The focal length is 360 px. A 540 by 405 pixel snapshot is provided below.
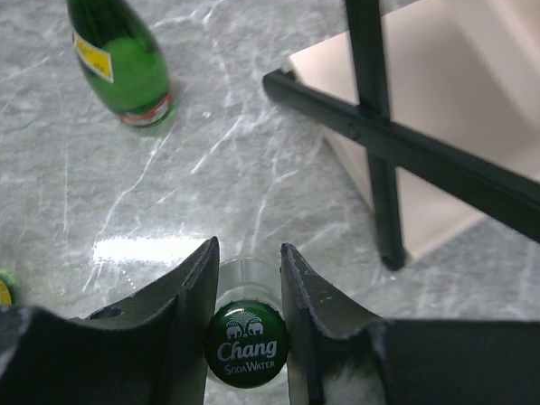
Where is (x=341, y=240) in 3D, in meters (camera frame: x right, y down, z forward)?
(0.073, 0.038, 0.361)

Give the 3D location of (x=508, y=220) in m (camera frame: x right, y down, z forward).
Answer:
(0.116, 0.009, 0.172)

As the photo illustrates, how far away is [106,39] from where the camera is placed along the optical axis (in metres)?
0.248

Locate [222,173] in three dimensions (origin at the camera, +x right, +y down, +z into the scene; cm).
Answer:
(-4.9, -3.0, 36.3)

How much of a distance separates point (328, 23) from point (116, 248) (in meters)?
0.347

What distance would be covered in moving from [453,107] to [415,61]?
0.216ft

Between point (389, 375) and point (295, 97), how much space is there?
313 mm

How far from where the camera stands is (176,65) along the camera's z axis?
38.5 cm

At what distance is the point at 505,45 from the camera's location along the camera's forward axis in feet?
0.530

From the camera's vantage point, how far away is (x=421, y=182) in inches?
14.13

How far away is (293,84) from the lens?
33.0 cm

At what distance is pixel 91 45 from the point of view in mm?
249

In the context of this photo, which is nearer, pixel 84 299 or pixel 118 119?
pixel 84 299

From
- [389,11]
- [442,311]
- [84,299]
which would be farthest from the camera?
[389,11]

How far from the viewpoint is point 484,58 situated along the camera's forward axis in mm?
173

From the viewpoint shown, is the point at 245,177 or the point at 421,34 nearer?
the point at 245,177

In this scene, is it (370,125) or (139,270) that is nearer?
(370,125)

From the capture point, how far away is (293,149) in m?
0.378

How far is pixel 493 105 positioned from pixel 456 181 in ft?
0.870

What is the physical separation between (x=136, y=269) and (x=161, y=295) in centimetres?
26.5

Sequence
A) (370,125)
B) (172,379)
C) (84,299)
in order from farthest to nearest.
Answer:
1. (84,299)
2. (370,125)
3. (172,379)

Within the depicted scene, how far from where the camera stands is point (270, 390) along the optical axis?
320 millimetres

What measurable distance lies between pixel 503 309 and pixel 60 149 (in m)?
0.481
